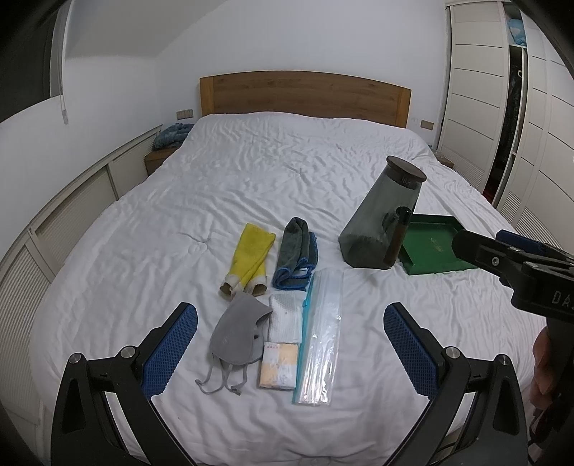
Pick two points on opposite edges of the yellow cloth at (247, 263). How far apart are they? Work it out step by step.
Physical size: about 6.8 cm
Endpoints: (232, 257), (265, 270)
Size in pixels = sqrt((265 - 232)^2 + (270 - 257)^2) = 35 px
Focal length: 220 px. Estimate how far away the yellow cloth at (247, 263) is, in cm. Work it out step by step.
Distance from the camera = focal length * physical size / size in pixels = 220 * 6.8 / 35 = 42.7 cm
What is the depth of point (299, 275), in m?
0.413
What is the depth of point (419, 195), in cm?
70.5
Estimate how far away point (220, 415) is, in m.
0.221
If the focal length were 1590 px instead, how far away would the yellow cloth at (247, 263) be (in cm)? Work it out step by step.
Distance from the camera = focal length * physical size / size in pixels = 1590 * 6.8 / 35 = 308.9 cm
